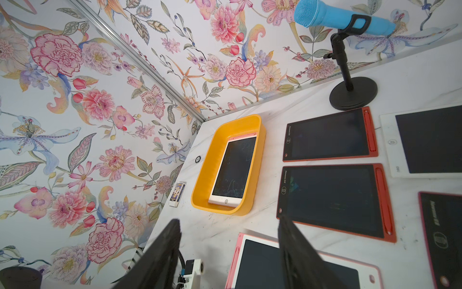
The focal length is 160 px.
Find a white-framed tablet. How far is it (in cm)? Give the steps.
Location: (231, 178)
Opposite edges: (224, 205), (241, 135)
Span in the image = √((241 - 224)² + (205 - 135)²) = 72 px
Actual span ≈ 27.8 cm
Depth = focal length · actual span / span in the image = 160 · 27.8 / 72 = 61.8 cm
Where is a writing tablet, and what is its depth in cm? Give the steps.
Location: (337, 198)
Opposite edges: (335, 230), (345, 164)
Span in the image = √((345 - 335)² + (230 - 164)²) = 67 px
Actual span ≈ 14.3 cm
Depth = focal length · actual span / span in the image = 160 · 14.3 / 67 = 34.1 cm
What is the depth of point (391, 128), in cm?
37.1
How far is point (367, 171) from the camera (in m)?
0.358
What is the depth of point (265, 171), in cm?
53.5
